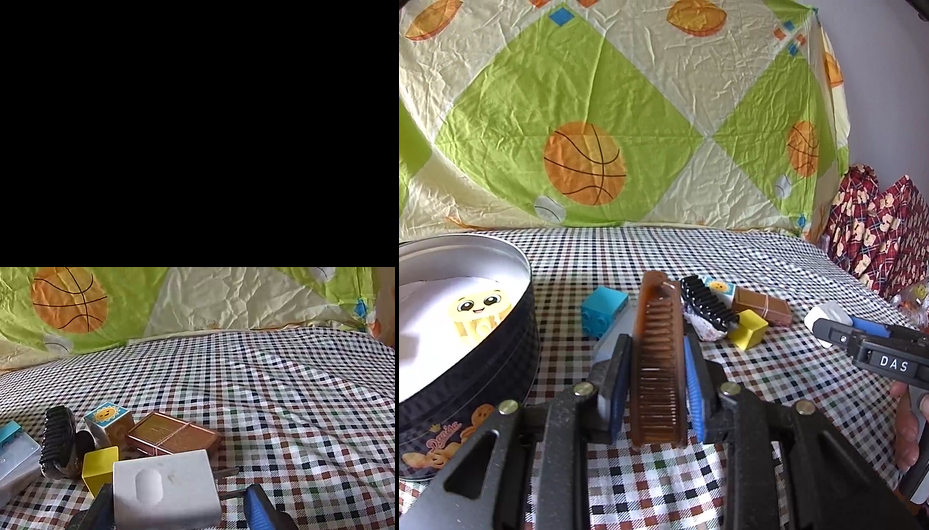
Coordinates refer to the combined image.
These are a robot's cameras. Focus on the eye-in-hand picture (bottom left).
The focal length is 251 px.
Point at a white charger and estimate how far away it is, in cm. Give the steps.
Location: (165, 489)
Edge pixels: (114, 502), (216, 487)
Size in pixels = √((216 - 114)² + (502 - 487)²) = 103 px
Real size ≈ 4.6 cm
Depth = focal length × real size / size in pixels = 251 × 4.6 / 103 = 11.2 cm
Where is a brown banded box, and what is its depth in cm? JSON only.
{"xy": [173, 434], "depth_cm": 20.5}
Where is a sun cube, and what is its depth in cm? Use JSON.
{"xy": [108, 420], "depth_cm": 21.1}
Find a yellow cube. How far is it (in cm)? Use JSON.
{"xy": [100, 468], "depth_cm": 17.4}
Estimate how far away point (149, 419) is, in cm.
22.9
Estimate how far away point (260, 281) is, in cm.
38.1
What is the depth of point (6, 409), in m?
0.348
